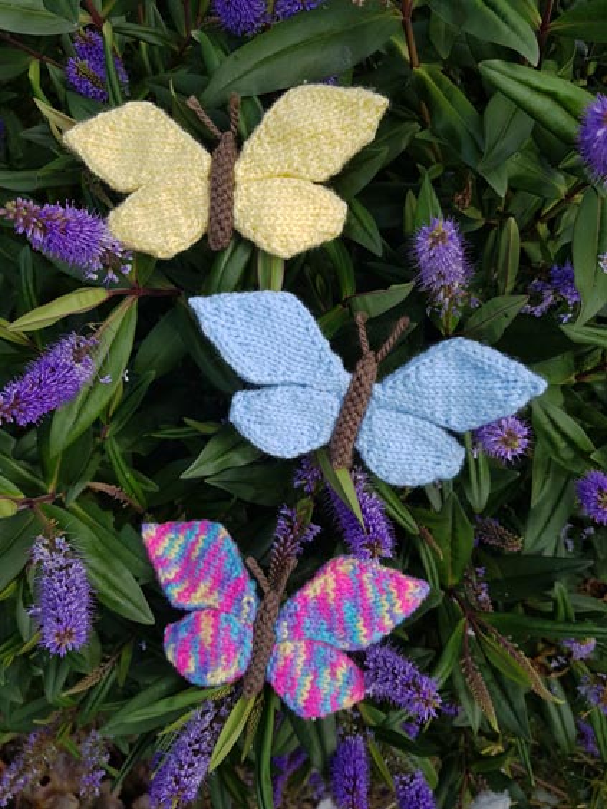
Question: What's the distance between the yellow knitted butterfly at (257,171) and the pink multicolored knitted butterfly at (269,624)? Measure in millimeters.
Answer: Approx. 213 millimeters

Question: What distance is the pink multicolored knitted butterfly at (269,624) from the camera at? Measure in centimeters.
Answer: Approx. 57.2 centimeters

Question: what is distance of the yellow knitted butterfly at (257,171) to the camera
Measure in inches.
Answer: Approx. 21.9 inches

